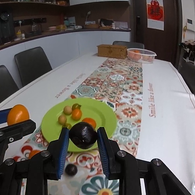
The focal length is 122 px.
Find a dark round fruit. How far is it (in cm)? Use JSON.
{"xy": [83, 135], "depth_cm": 11.1}
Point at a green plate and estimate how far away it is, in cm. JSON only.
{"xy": [100, 114], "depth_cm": 36.8}
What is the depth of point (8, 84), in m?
0.801
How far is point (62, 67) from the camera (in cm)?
82.4
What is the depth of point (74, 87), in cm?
55.0
